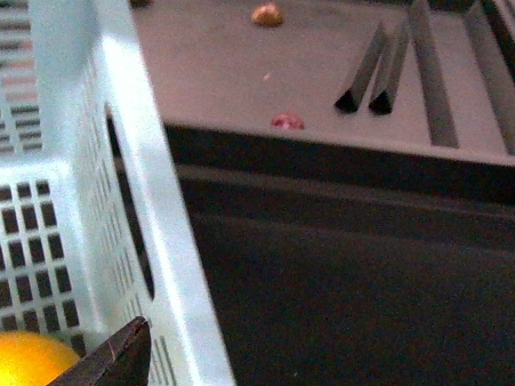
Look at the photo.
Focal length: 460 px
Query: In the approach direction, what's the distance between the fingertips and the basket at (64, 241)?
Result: I'd say 0.23 meters.
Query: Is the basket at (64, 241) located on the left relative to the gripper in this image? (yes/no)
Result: yes
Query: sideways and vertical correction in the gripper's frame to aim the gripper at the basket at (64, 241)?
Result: Shift 0.20 meters to the left and 0.12 meters down.
